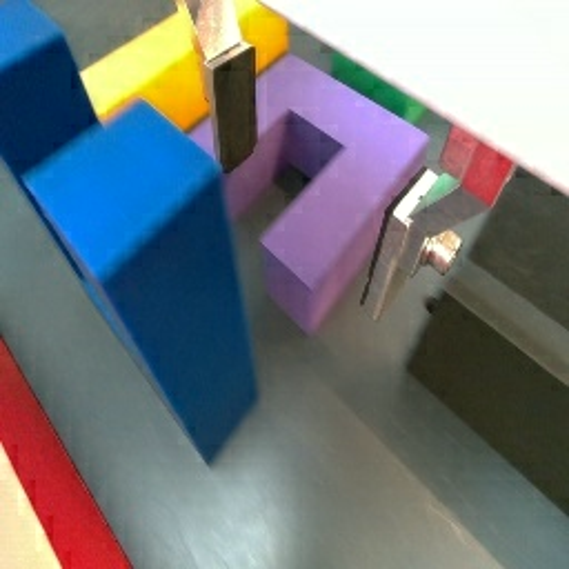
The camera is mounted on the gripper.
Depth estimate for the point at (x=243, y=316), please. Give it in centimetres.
11.1 cm
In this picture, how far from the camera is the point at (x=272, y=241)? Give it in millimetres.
156 mm
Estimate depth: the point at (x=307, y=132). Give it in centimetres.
19.8 cm
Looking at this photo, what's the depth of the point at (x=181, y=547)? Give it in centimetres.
13.1 cm
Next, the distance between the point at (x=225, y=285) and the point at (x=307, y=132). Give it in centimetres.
12.6 cm
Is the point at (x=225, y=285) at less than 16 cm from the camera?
yep
